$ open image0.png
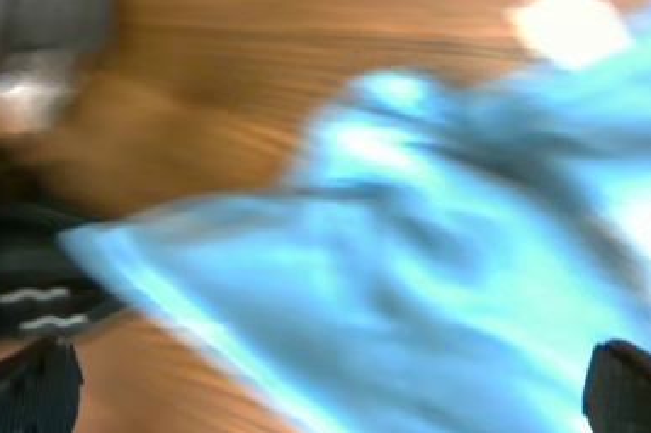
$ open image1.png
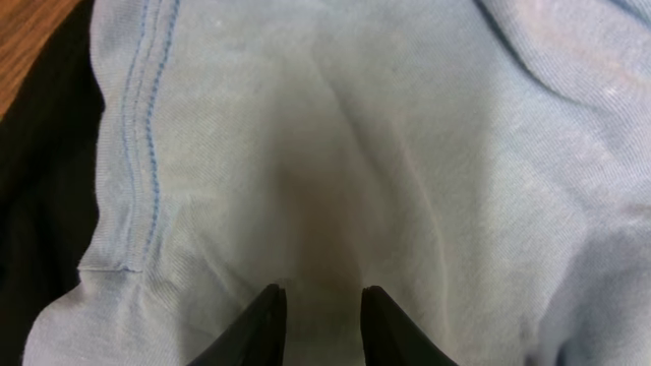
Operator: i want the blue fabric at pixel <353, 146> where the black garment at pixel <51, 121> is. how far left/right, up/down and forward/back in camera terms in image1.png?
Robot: 9.3 cm to the left / 0.8 cm up / 0.1 cm back
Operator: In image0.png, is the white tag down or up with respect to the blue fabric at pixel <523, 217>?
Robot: up
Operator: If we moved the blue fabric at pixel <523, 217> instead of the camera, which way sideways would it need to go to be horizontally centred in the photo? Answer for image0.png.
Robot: left
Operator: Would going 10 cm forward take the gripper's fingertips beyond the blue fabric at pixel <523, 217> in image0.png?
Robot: no
